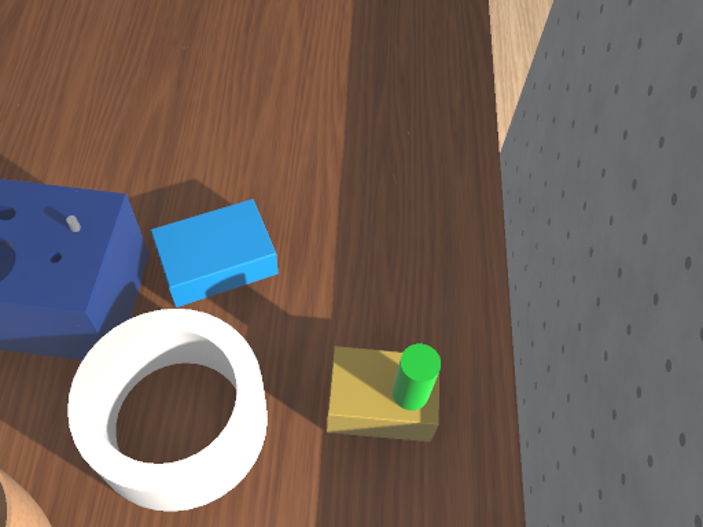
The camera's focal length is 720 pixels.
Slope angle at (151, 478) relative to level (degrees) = 0
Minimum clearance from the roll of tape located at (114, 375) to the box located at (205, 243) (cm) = 2.5
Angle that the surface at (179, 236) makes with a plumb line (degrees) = 90
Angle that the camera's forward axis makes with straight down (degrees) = 31
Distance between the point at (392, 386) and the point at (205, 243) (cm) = 15.3
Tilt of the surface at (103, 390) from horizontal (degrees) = 89
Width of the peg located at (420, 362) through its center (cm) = 2.1
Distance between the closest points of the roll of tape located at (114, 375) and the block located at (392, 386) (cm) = 3.6
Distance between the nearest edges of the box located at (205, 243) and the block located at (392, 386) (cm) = 7.7
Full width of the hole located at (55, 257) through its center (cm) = 0.7
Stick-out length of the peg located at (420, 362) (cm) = 4.5
